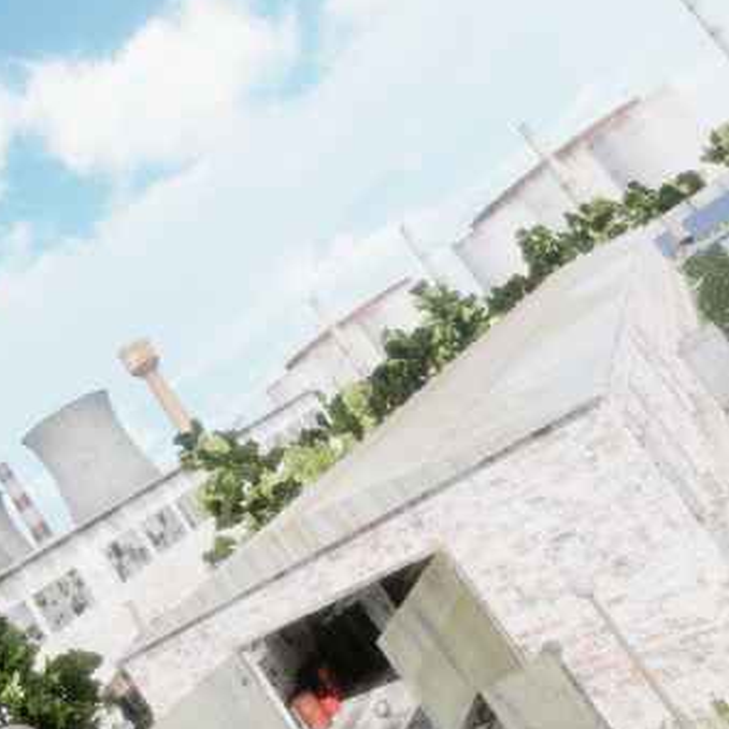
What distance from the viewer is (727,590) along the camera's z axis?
435 inches

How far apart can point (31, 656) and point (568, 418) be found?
1510 centimetres

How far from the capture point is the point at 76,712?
17.2m

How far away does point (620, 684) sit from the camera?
470 inches

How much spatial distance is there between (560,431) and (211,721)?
357 inches

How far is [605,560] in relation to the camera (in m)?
11.6

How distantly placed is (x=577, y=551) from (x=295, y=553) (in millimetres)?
4987

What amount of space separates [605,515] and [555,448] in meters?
1.23

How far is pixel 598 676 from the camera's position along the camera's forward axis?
1202cm

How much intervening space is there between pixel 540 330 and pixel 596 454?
11.7 meters

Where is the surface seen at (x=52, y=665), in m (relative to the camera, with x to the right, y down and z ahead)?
(-8.70, 8.41, 17.96)

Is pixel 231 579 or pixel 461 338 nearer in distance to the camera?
pixel 231 579

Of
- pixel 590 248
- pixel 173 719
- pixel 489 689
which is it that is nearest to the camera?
pixel 489 689

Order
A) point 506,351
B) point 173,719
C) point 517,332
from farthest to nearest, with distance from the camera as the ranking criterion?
point 517,332
point 506,351
point 173,719

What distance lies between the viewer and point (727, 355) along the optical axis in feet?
75.6

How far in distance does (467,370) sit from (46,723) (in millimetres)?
15493

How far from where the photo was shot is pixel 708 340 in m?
23.1

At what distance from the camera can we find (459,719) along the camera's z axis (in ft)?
34.5

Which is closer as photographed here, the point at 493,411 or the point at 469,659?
the point at 469,659

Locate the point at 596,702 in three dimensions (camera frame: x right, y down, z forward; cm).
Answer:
(366, 555, 1214)

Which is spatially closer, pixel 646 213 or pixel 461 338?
pixel 461 338

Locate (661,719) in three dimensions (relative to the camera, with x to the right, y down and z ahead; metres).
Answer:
(4.52, 5.60, 11.84)

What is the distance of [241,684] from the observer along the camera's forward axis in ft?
47.4
